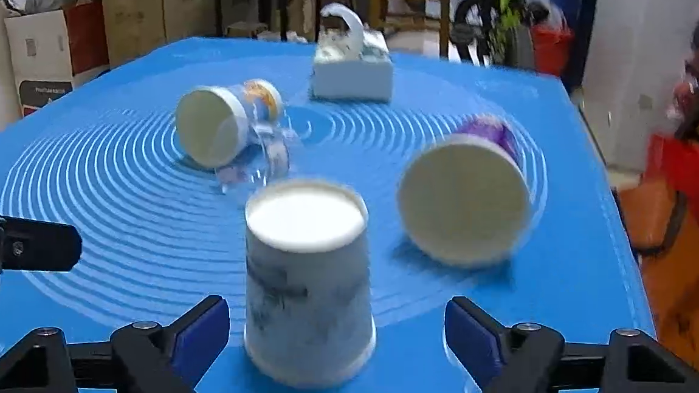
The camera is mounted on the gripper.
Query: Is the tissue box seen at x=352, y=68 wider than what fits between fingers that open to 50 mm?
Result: yes
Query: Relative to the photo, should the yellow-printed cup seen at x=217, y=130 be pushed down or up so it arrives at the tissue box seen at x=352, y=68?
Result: up
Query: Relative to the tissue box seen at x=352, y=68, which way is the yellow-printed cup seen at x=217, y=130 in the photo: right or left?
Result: left
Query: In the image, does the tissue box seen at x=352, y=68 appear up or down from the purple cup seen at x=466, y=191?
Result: up
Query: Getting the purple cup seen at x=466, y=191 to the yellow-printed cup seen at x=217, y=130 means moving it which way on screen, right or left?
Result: left
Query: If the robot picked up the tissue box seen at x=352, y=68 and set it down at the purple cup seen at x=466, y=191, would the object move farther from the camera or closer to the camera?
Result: closer
